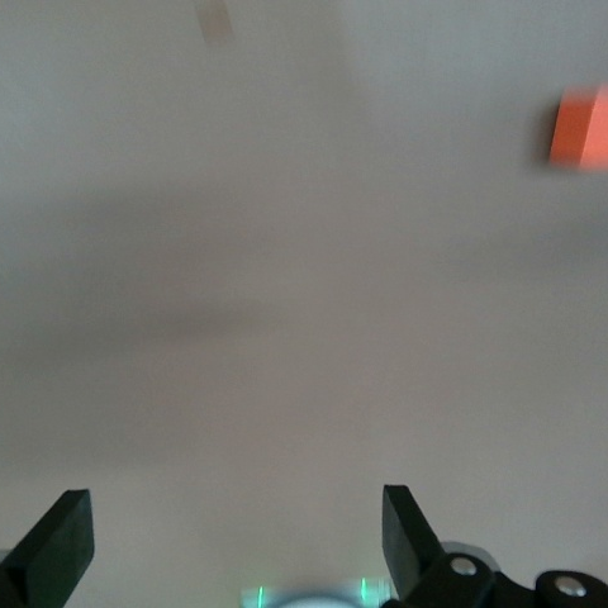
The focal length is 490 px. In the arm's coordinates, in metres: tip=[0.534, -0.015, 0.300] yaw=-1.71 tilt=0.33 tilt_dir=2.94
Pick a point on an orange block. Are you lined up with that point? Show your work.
Orange block: at (603, 129)
Where the gripper would land: (266, 240)
Gap right in the picture ≈ 0.254 m
Gap up in the picture ≈ 0.094 m
Picture right, in the arm's axes = (cos(yaw), sin(yaw)) = (cos(-1.71), sin(-1.71)) = (-0.139, -0.990)
Picture up, in the arm's axes = (-sin(yaw), cos(yaw)) = (0.990, -0.139)
Move = gap right * picture right + gap up * picture up = 0.254 * (-0.139, -0.990) + 0.094 * (0.990, -0.139) = (0.058, -0.265) m
Goal = tip + move = (0.534, -0.015) + (0.058, -0.265) = (0.592, -0.280) m
Distance to move = sqrt(0.058^2 + (-0.265)^2) = 0.271 m
Lined up (within 0.02 m)? 0.271 >= 0.02, so no
